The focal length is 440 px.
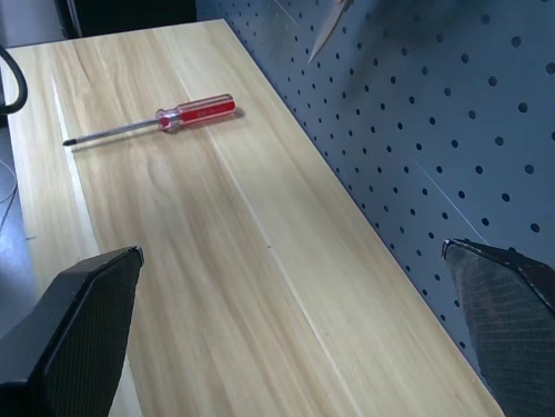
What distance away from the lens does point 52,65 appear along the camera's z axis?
49.9 centimetres

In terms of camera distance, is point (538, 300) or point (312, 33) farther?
point (312, 33)

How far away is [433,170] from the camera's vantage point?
0.315 m

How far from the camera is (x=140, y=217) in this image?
1.244ft

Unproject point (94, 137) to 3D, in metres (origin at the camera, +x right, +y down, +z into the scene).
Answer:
(-0.182, -0.071, 0.426)

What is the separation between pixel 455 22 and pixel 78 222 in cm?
32.0

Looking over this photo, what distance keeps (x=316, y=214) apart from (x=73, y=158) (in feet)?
0.785

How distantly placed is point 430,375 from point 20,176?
0.391m

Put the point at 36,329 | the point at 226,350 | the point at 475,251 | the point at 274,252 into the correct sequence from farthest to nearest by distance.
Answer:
the point at 274,252
the point at 226,350
the point at 475,251
the point at 36,329

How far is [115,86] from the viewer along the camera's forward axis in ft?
1.604

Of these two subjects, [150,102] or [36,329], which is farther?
[150,102]

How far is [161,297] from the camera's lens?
1.111ft

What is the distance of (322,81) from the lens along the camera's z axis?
420 mm

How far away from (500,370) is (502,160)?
0.680 feet

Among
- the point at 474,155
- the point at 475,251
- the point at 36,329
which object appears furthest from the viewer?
the point at 474,155

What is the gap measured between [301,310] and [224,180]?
0.482 ft

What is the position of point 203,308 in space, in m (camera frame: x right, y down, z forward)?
(-0.058, 0.078, 0.338)

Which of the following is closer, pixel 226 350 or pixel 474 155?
pixel 474 155

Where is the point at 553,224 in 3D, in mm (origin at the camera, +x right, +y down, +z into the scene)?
(151, 9, 244)

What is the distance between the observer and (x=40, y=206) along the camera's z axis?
1.226 ft

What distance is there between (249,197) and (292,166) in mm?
62

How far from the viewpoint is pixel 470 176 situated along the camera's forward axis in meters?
0.286

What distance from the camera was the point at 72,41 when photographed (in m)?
0.537
